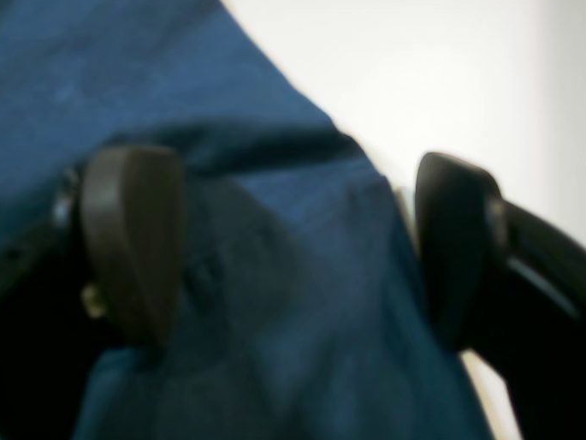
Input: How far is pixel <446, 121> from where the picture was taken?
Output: 12.5 cm
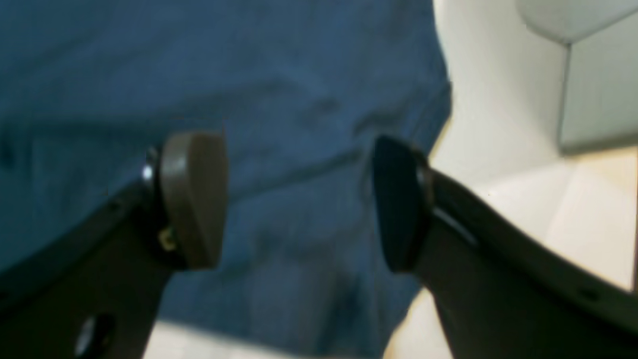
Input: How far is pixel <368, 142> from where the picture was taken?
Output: 23.1 cm
